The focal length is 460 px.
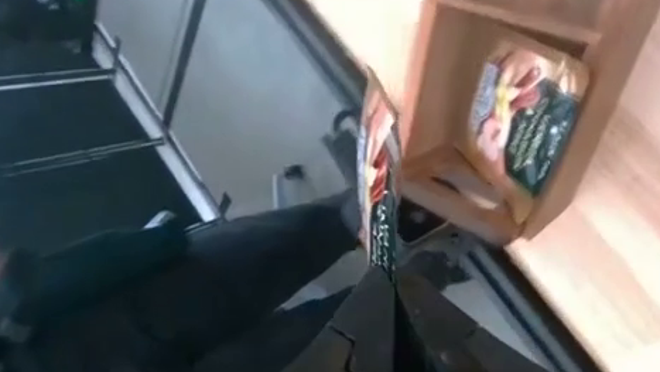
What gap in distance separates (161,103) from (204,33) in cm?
56.4

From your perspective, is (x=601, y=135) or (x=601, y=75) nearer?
(x=601, y=75)

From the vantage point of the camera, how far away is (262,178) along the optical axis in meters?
1.810

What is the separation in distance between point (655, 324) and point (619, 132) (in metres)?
0.093

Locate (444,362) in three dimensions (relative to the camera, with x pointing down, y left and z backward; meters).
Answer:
(0.026, -0.017, -0.065)

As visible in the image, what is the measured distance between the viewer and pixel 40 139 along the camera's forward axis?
210.7 cm

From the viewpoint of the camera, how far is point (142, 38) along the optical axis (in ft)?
7.205

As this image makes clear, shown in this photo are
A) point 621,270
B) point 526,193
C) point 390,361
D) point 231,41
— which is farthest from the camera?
point 231,41

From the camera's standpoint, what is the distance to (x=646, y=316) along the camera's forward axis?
20.8 cm

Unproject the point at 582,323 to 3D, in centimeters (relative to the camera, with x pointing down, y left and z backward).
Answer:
(7.2, -13.3, -23.1)

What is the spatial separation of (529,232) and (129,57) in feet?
8.177

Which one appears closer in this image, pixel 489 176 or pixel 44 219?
pixel 489 176

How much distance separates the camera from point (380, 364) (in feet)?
0.200

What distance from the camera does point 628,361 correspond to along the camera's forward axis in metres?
0.219

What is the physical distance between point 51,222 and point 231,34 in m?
1.068

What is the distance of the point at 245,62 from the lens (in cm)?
169.0

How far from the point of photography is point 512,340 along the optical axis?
26.1 centimetres

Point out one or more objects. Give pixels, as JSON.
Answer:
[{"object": "sachet", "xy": [378, 183]}]
